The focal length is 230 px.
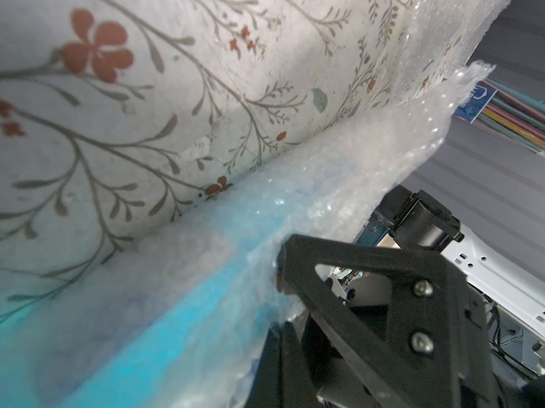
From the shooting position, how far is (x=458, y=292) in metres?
0.087

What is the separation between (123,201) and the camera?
88 millimetres

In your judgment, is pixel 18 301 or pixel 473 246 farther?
pixel 473 246

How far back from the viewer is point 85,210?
0.262ft

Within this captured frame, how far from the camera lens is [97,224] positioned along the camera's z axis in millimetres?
86

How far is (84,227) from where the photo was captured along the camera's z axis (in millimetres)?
83

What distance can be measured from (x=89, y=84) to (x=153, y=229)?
0.061 meters

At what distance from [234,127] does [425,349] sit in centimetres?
11.1

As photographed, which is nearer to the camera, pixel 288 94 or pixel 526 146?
pixel 288 94

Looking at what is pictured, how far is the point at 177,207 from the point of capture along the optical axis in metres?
0.110

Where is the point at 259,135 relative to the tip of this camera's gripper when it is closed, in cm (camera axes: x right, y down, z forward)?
(-1.0, -8.5, 2.7)

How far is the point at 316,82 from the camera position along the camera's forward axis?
131mm

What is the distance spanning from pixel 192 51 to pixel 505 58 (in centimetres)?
66.7

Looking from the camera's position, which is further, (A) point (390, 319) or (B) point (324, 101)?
(B) point (324, 101)

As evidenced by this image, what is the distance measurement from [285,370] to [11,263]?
90 millimetres

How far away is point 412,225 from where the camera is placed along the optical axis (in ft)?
1.154

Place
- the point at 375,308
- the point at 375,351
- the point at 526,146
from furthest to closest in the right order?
the point at 526,146, the point at 375,308, the point at 375,351

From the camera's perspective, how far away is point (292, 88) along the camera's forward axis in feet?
0.392

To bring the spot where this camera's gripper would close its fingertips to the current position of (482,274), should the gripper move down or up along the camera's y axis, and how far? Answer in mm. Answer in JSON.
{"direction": "down", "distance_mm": 42}

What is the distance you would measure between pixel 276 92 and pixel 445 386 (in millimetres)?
125

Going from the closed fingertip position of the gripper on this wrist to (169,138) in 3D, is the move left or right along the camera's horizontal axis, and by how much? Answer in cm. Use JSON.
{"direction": "left", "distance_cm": 4.1}

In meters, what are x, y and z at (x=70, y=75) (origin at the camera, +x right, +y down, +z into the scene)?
(-0.050, -0.030, 0.058)

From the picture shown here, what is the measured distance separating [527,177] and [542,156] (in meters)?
0.228

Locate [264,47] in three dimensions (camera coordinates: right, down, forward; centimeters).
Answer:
(-0.3, -6.0, 9.3)

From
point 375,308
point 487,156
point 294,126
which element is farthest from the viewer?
point 487,156

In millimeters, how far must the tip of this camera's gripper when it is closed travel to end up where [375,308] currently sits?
54

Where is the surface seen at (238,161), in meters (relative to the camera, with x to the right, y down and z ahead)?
(-0.018, -0.021, 0.122)
